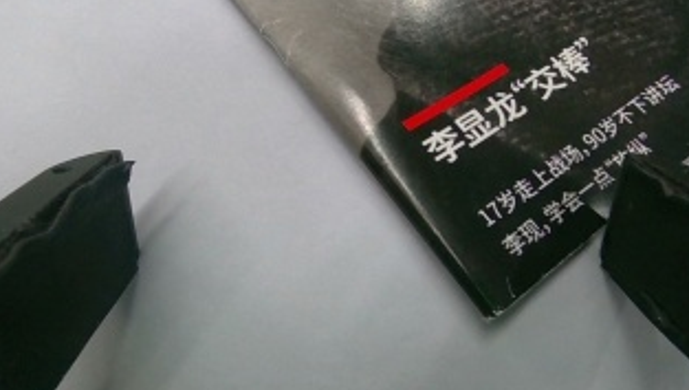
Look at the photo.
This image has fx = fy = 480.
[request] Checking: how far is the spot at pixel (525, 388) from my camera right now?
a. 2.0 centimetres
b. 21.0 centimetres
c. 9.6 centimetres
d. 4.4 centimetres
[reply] c
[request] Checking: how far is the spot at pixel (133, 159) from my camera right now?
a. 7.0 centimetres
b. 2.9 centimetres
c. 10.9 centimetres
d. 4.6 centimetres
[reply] c
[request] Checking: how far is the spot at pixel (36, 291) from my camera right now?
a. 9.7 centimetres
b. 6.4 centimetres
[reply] b
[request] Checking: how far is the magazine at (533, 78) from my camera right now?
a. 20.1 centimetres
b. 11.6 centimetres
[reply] b
